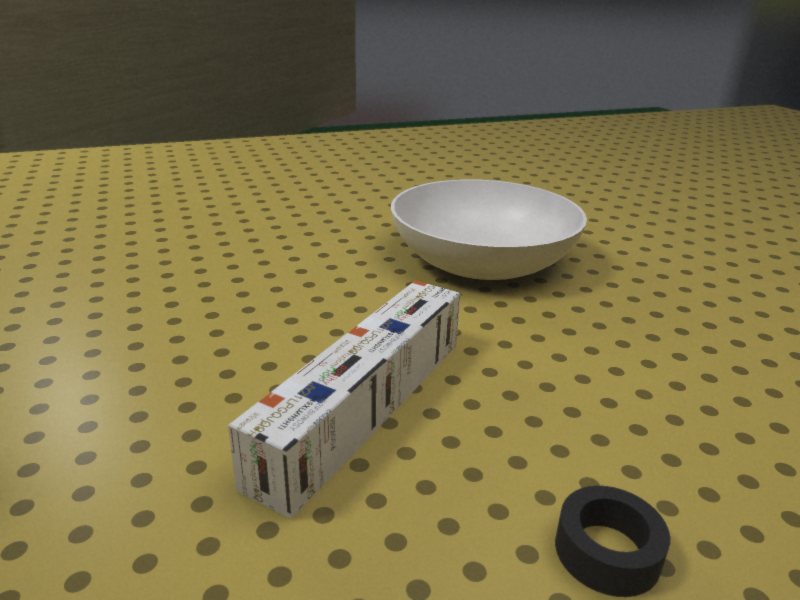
From where the picture was taken, the bowl at (x=487, y=224) is about 65.2 cm away.
Between pixel (x=675, y=403) and the box at (x=340, y=398), the nearer to the camera turns out to be the box at (x=340, y=398).
The distance between the camera and pixel (x=111, y=103) comes out to 327.2 cm.
From the box at (x=340, y=398) to the bowl at (x=487, y=224) it is 36.5 cm.
From the camera's viewpoint, the closer of pixel (x=401, y=183) and pixel (x=180, y=346) is pixel (x=180, y=346).
